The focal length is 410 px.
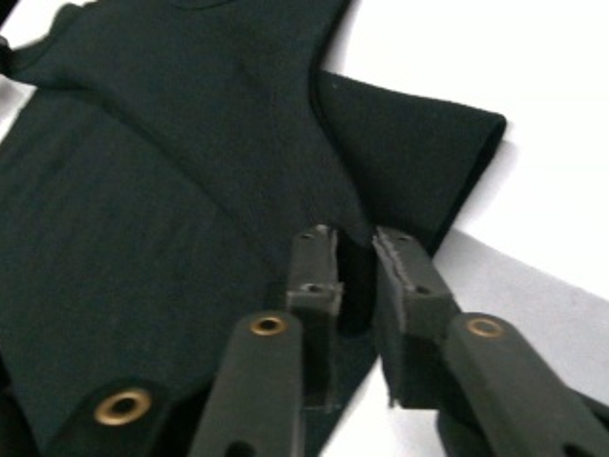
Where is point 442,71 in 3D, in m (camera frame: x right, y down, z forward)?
(0.047, -0.053, 0.140)

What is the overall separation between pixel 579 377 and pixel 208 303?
11.8 cm

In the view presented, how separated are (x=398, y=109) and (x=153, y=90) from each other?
0.464 ft

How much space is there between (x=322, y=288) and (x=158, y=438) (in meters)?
0.04

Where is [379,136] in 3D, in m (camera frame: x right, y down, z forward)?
(0.024, -0.029, 0.130)

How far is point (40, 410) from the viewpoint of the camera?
19.7cm

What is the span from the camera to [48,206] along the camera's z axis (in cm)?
26.2

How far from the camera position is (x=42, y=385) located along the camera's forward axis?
0.20 m

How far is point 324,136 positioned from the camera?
5.44 inches

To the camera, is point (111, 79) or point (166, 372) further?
point (111, 79)

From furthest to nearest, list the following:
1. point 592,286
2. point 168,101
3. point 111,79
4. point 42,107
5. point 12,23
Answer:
1. point 12,23
2. point 42,107
3. point 111,79
4. point 168,101
5. point 592,286

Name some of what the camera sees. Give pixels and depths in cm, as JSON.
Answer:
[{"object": "garment", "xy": [143, 191], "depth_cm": 21.0}]

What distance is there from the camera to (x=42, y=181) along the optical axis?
278mm

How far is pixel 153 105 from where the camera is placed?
21.4cm

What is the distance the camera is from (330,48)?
0.567 feet

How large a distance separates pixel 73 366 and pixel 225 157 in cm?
12.3

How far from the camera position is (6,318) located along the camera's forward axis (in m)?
0.24

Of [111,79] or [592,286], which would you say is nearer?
[592,286]
